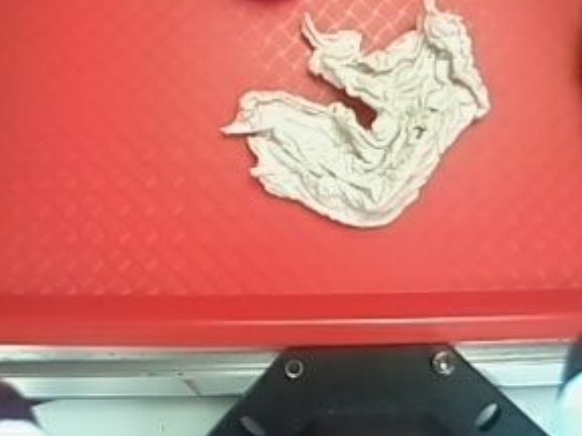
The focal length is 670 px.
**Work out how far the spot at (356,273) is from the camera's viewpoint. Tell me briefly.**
Looks like 31.2 cm.

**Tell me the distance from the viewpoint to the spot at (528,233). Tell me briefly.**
Its depth is about 31.1 cm.

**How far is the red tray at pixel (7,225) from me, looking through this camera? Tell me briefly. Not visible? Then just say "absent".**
31.6 cm.

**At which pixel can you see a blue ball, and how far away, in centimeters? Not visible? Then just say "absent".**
absent

